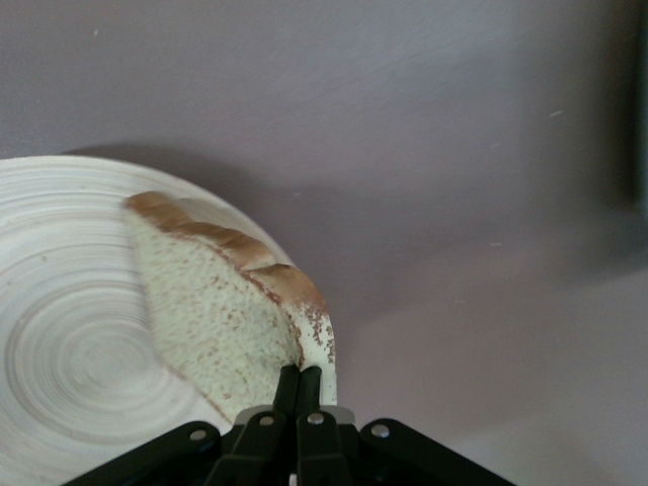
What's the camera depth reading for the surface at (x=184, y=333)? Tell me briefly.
8.1 inches or so.
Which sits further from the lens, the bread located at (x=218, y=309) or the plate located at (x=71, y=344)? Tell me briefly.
Probably the plate.
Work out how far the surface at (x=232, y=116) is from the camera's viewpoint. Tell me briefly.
Looks like 10.0 inches.
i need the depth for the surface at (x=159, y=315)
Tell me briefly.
I'd estimate 8.5 inches.
